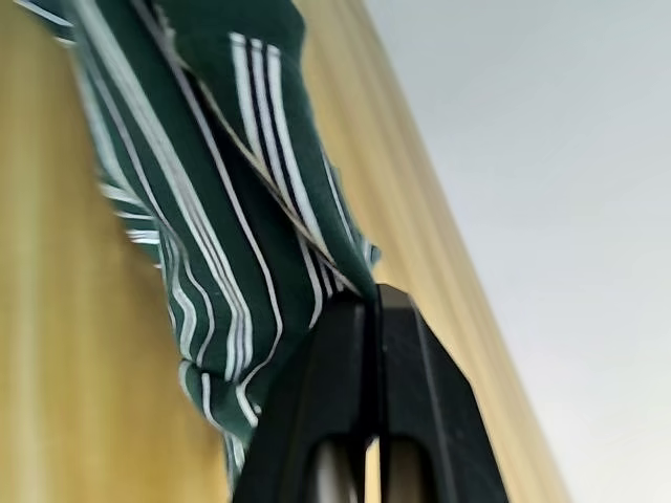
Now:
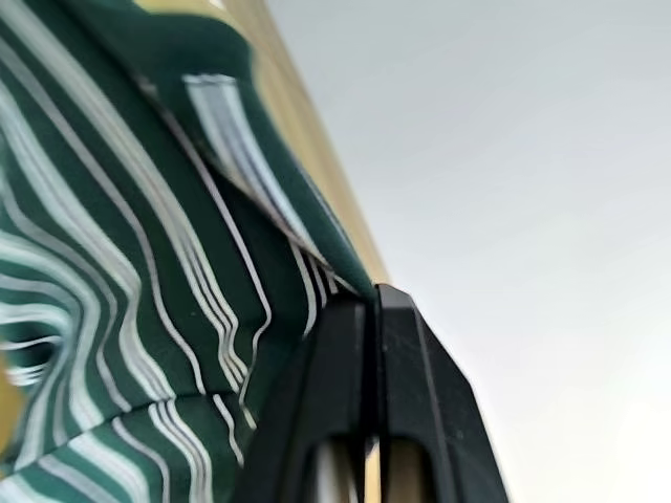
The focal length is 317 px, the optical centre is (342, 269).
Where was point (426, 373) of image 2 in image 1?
on the gripper
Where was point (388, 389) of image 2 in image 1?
on the gripper
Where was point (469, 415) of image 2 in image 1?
on the gripper
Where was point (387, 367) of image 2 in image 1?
on the gripper
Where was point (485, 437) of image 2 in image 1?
on the gripper
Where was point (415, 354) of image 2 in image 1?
on the gripper
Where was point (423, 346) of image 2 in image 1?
on the gripper
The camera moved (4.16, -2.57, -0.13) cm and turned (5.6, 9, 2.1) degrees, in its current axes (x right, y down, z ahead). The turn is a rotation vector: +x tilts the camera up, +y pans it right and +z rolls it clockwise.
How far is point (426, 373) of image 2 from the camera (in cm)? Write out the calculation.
In image 1: it moves with the camera, so can't triangulate
Depth by eye ≈ 6.1 cm
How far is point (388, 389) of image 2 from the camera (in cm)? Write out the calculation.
In image 1: it moves with the camera, so can't triangulate
Depth by eye ≈ 5.9 cm
